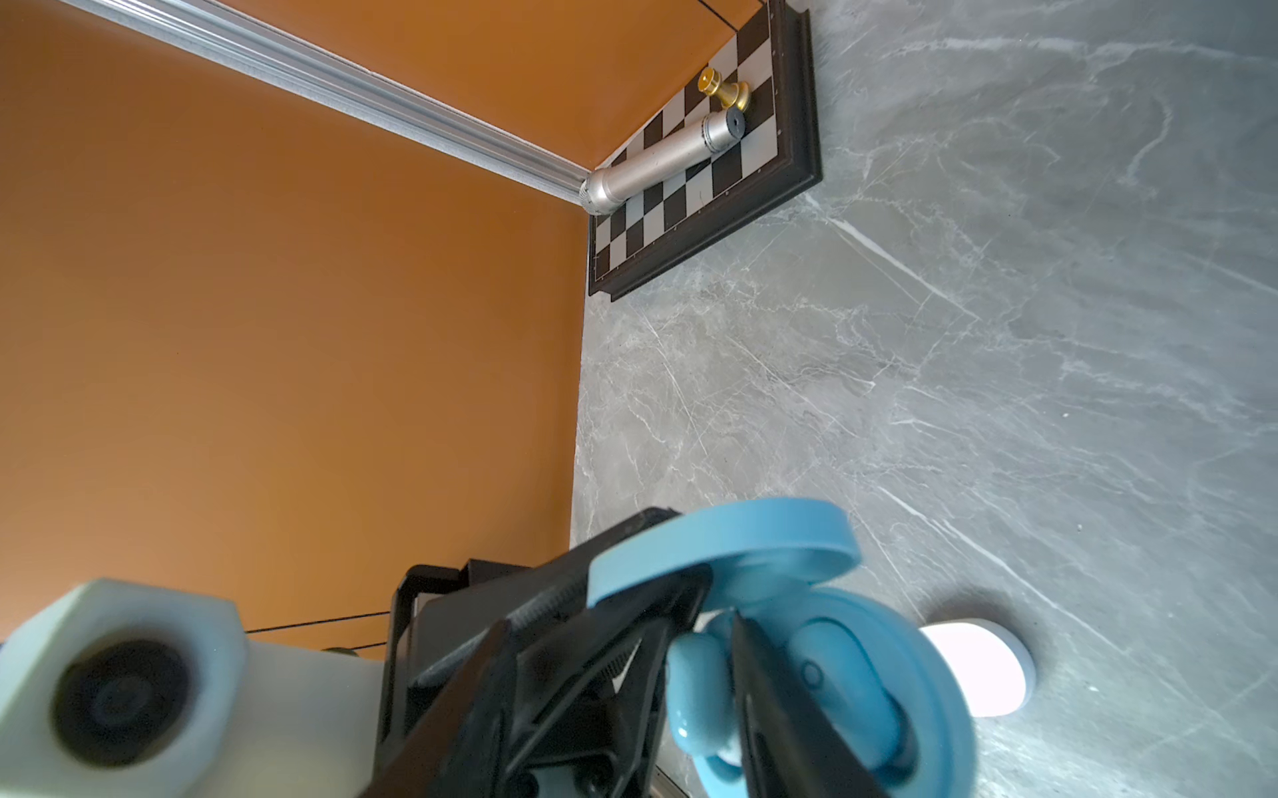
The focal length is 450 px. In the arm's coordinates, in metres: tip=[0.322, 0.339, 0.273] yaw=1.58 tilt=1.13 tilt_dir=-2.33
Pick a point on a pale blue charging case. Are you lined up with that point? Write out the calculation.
Pale blue charging case: at (920, 698)
Spot straight below the gripper: (628, 644)
Error right in the picture ≈ 0.045 m
Error up in the picture ≈ 0.000 m
Picture right, in the arm's axes = (cos(yaw), sin(yaw)) = (cos(1.58), sin(1.58)) = (-0.009, 1.000)
Picture up, in the arm's axes = (-sin(yaw), cos(yaw)) = (-1.000, -0.009)
Move = error right * picture right + error up * picture up = 0.045 * (-0.009, 1.000) + 0.000 * (-1.000, -0.009) = (0.000, 0.045) m
Target = tip + move = (0.322, 0.339) + (0.000, 0.045) = (0.322, 0.384) m
Distance to move = sqrt(0.000^2 + 0.045^2) = 0.045 m
Lined up (within 0.02 m)? 0.045 >= 0.02, so no
